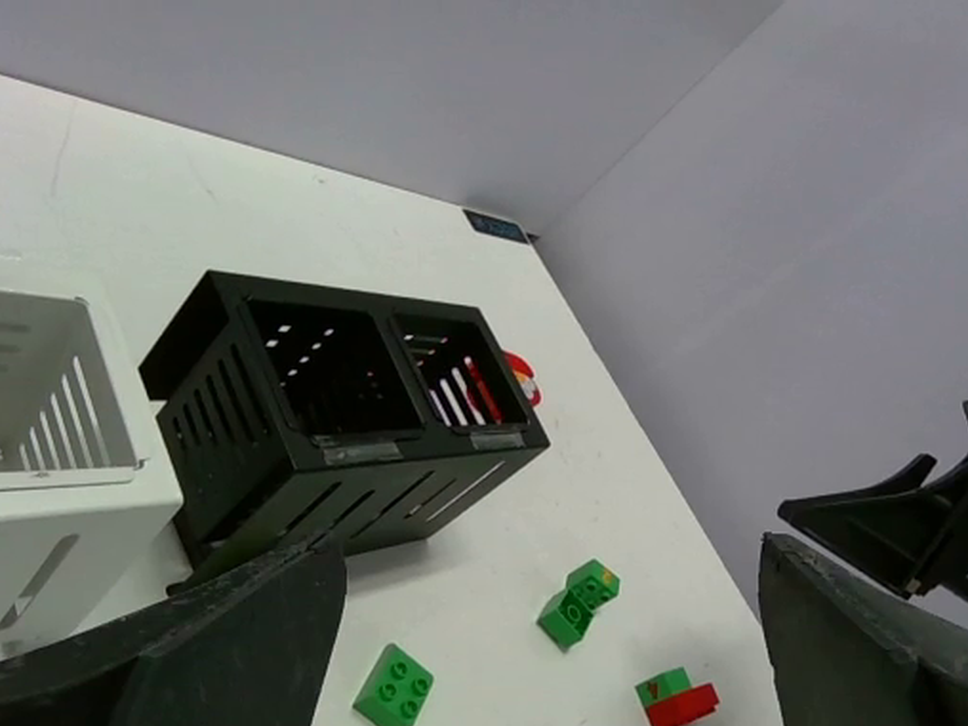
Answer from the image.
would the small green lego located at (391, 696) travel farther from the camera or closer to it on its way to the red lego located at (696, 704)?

farther

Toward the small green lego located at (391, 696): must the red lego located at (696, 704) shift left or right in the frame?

left

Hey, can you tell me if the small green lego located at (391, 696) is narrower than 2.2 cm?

No.

